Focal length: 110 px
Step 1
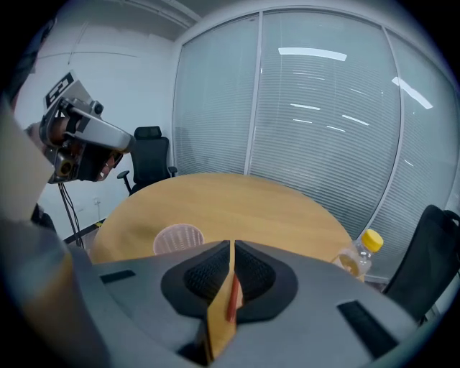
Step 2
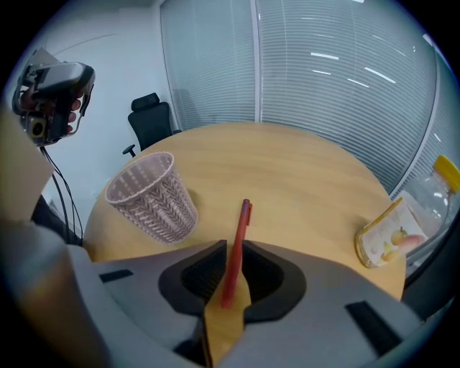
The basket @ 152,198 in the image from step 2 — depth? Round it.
Roughly 8 centimeters.
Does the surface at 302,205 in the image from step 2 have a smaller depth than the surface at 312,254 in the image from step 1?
Yes.
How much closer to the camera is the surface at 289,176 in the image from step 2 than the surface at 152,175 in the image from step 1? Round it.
97 centimeters.
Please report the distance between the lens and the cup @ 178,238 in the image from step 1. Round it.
Roughly 20 centimeters.
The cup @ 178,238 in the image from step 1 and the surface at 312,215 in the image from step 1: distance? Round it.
Roughly 51 centimeters.
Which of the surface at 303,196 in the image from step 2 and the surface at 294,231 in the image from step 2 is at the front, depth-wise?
The surface at 294,231 in the image from step 2.
